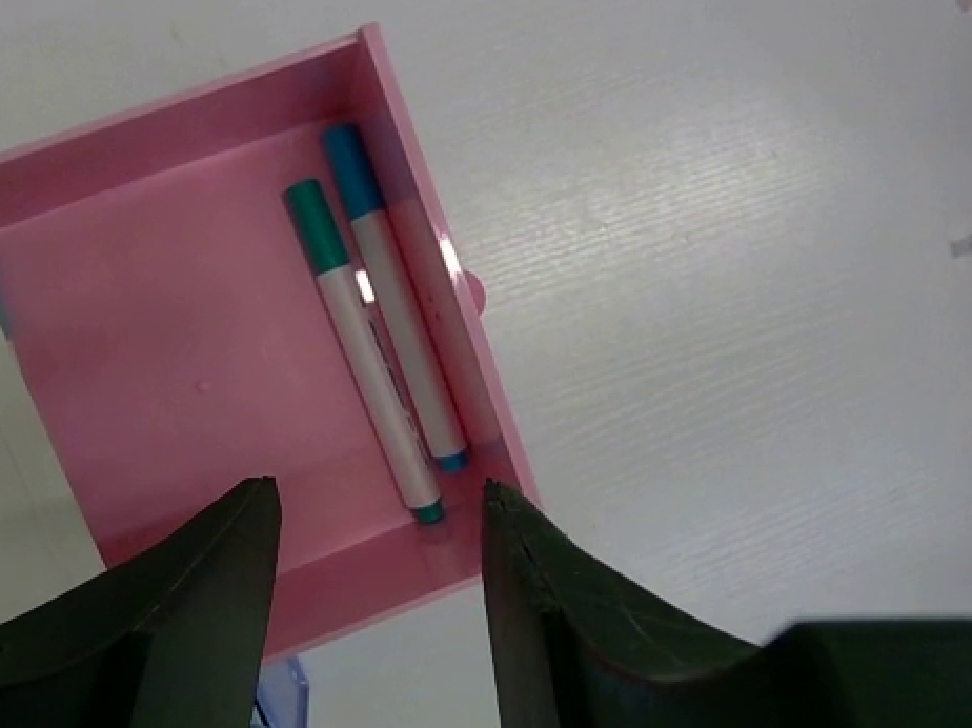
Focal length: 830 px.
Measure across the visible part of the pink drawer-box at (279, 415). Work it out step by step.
True size ≈ 14.9 cm
Edge pixels: (158, 103), (361, 626)
Size in pixels = sqrt((361 - 158)^2 + (626 - 103)^2) = 561 px
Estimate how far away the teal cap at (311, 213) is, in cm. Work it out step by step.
True size ≈ 3.0 cm
Edge pixels: (299, 182), (332, 268)
Size in pixels = sqrt((332 - 299)^2 + (268 - 182)^2) = 92 px
Depth = focal length * true size / size in pixels = 830 * 3.0 / 92 = 27.1 cm
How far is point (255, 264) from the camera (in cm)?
27.7
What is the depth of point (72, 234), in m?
0.270
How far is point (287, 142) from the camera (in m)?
0.274
